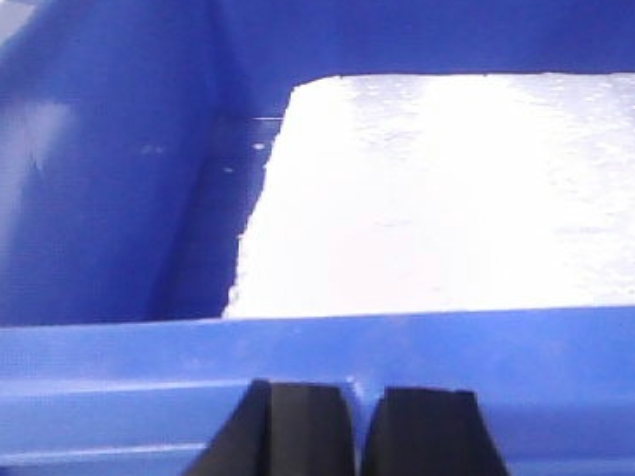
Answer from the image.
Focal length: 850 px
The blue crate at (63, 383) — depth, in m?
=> 0.116 meters
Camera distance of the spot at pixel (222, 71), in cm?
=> 55.9 centimeters
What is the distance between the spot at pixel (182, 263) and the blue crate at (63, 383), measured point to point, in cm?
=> 31.0 centimeters
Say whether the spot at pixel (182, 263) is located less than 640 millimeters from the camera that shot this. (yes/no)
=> yes
